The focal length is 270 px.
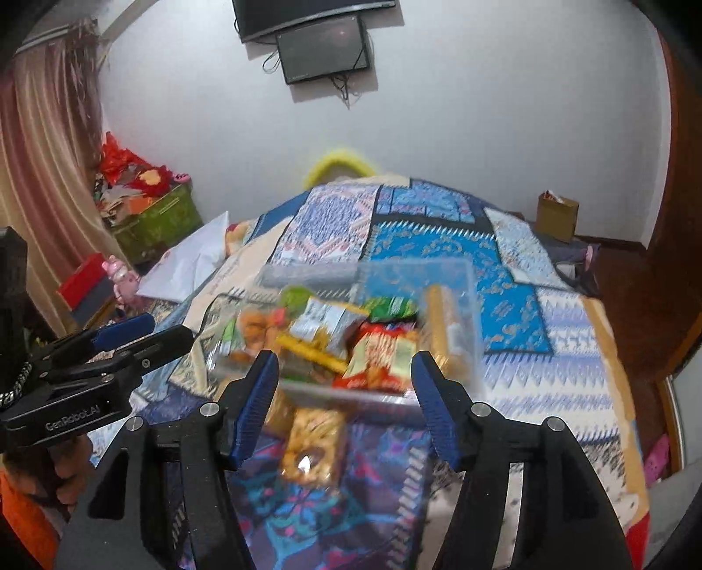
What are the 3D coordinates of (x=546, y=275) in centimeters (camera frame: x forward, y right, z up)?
(35.9, 33.7, 2.6)

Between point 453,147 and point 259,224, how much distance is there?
977 mm

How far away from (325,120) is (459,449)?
4.493 feet

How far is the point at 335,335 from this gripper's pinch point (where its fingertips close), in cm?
10.6

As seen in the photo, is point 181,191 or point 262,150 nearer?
point 262,150

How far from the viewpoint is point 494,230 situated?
435 millimetres

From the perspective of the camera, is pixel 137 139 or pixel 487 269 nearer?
pixel 487 269

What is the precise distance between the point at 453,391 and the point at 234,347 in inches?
8.29

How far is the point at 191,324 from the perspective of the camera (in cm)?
40.8

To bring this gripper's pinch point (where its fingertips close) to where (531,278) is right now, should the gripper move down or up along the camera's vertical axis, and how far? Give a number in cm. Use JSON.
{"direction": "up", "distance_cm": 5.5}

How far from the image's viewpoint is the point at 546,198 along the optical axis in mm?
878

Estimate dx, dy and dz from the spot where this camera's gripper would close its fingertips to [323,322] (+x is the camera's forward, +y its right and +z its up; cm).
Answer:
(11.1, -1.9, 0.8)

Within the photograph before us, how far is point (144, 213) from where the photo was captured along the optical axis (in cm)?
113.9

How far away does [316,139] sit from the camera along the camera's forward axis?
1194mm

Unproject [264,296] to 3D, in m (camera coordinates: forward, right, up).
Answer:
(0.429, -0.128, -0.008)

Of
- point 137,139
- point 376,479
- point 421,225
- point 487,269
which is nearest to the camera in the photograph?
point 376,479

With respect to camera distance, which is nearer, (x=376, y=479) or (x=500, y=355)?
(x=376, y=479)

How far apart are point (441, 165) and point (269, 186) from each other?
0.928 meters

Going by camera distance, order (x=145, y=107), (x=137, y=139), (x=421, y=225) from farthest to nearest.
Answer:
(x=137, y=139)
(x=145, y=107)
(x=421, y=225)

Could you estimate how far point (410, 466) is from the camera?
19.3 centimetres

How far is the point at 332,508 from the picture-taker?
0.567ft

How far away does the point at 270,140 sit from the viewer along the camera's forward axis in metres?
1.226

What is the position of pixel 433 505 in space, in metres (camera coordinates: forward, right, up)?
(0.156, 0.071, -0.170)

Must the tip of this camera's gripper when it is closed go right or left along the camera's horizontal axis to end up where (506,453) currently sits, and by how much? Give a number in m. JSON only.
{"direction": "right", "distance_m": 0.043}

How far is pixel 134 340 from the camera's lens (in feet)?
0.549

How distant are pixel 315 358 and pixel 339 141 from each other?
1.233 metres

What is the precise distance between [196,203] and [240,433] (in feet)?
6.164
